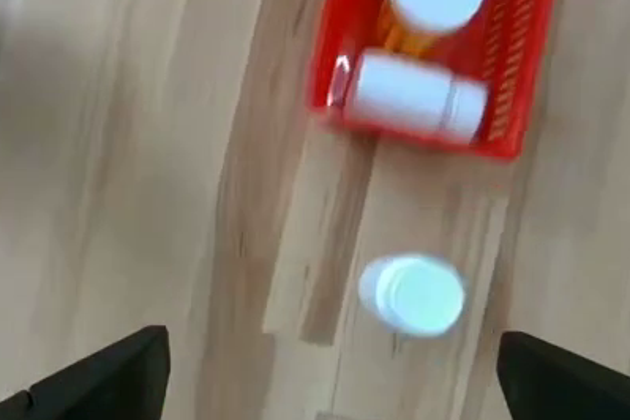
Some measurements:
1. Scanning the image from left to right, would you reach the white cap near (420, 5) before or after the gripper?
after
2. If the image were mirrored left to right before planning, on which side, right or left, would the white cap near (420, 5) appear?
left
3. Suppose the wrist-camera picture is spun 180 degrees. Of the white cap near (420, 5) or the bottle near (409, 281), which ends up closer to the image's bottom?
the white cap
